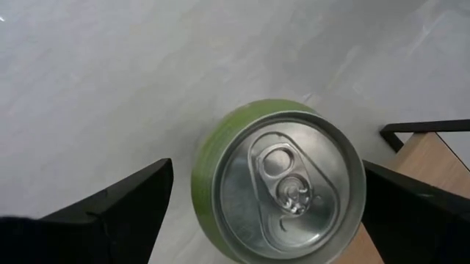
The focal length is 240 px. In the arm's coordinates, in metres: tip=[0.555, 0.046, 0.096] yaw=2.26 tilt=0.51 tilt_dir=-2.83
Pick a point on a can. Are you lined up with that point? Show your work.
Can: at (277, 177)
Going straight down, the gripper lands at: (257, 173)
Offset right in the picture: about 0.000 m
Offset up in the picture: about 0.000 m
Picture right, in the arm's axes = (cos(yaw), sin(yaw)) = (cos(2.26), sin(2.26)) = (-0.636, 0.772)
Picture up, in the arm's axes = (-sin(yaw), cos(yaw)) = (-0.772, -0.636)
Move = offset right * picture right + offset up * picture up = 0.000 * (-0.636, 0.772) + 0.000 * (-0.772, -0.636) = (0.000, 0.000) m
Target = tip + move = (0.555, 0.046) + (0.000, 0.000) = (0.555, 0.046) m
Length of the move = sqrt(0.000^2 + 0.000^2) = 0.000 m
Lined up (within 0.02 m)? 0.000 < 0.02, so yes
